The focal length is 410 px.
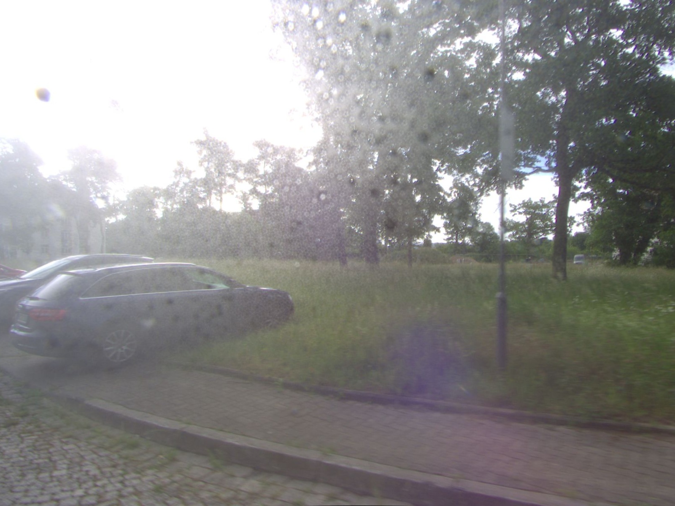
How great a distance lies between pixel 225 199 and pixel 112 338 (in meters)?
66.4

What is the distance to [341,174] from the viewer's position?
1133 inches

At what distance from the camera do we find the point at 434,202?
31.0 m

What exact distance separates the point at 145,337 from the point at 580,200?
165ft

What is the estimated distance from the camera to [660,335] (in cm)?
455

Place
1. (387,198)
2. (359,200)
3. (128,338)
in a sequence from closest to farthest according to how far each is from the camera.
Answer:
(128,338)
(359,200)
(387,198)

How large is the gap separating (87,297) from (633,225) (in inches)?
1831

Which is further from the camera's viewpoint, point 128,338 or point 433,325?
point 128,338

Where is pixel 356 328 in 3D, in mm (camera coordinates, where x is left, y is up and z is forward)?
(-290, -1072, 6103)

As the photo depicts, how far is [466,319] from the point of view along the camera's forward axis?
19.2 feet

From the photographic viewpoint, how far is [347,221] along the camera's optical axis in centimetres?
3322

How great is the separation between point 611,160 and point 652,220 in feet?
95.2

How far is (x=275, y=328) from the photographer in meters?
7.80

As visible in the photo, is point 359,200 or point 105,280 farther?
point 359,200

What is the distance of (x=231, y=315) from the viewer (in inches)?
291

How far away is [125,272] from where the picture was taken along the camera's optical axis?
21.1 ft

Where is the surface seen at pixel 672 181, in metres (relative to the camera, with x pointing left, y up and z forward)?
(-15.89, 3.27, 18.97)

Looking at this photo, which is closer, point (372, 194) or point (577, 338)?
point (577, 338)

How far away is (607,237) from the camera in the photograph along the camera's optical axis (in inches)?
1512

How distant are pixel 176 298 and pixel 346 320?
2716mm

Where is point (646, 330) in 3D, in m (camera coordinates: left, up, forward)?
(-3.87, -0.93, 5.00)

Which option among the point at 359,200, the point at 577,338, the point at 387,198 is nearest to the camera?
the point at 577,338

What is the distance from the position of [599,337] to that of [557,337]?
640 millimetres
